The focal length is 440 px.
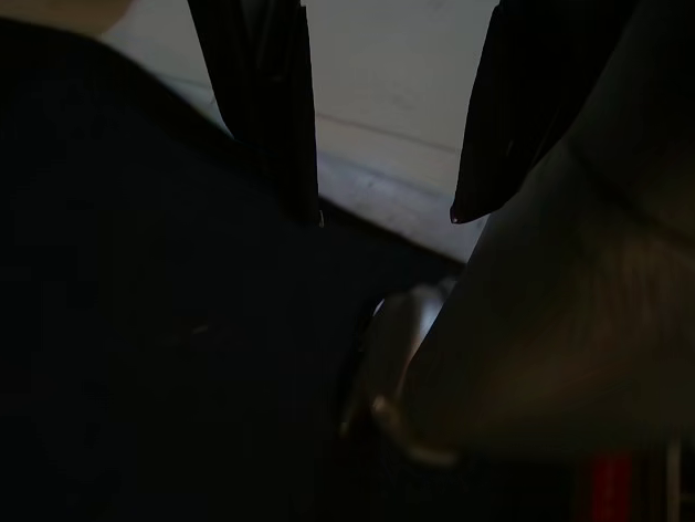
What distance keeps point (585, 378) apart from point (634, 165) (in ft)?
0.16

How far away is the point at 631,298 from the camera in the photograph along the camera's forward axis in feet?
0.28

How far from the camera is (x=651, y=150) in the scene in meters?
0.08

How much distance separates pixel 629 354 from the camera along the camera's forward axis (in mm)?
89

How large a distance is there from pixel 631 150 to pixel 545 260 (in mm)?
32

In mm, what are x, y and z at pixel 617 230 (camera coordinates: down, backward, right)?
(-6, -88, 55)

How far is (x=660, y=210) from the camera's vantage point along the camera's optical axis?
0.262 feet

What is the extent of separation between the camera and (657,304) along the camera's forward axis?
3.24 inches

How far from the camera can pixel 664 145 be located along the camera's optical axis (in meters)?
0.08

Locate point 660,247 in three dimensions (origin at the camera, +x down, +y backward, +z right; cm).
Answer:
(-0.3, -8.1, 5.9)

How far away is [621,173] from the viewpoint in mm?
93

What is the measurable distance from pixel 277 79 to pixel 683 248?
83 mm

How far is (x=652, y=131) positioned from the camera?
7.9 cm

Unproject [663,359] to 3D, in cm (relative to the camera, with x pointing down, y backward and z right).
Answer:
(2.0, -8.9, 6.5)

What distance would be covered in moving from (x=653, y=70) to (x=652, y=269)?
3.6cm

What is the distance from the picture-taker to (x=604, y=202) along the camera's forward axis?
97mm
